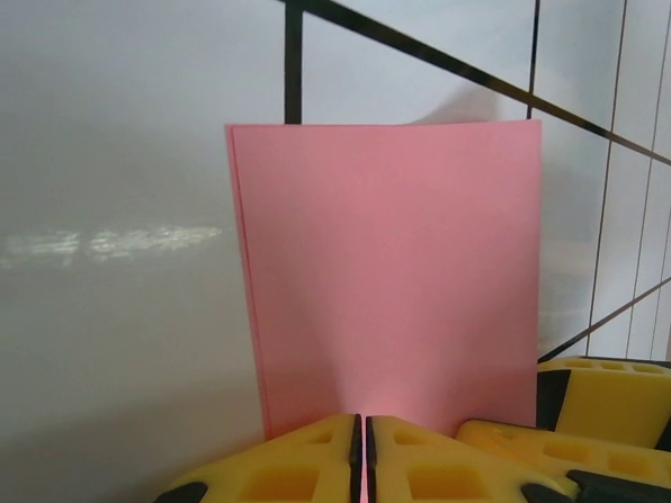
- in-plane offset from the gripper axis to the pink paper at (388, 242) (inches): 0.2 right, 1.3 up
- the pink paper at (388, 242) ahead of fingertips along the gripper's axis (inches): 1.0
